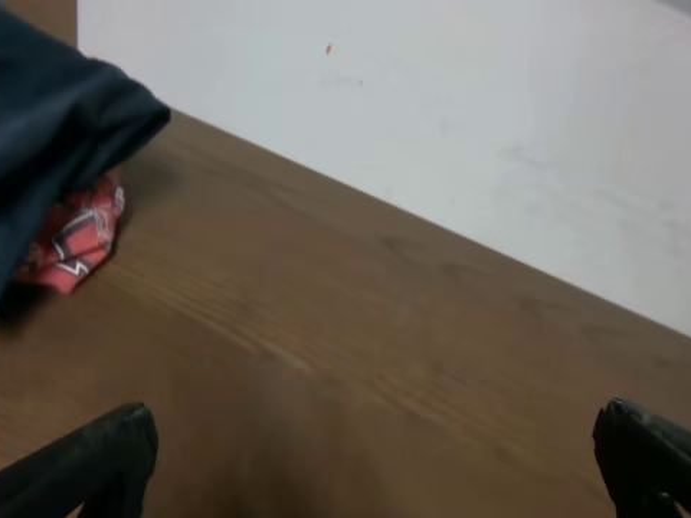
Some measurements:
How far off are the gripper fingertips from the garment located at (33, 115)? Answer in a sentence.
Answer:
The garment located at (33, 115) is 34.1 centimetres away.
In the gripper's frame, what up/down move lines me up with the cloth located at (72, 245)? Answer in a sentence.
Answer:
You'd move 8.4 centimetres down.
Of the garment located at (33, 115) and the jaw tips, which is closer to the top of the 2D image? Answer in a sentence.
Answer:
The garment located at (33, 115) is nearer the top of the 2D image than the jaw tips.
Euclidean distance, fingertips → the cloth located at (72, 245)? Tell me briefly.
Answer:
My estimate: 37.9 centimetres.
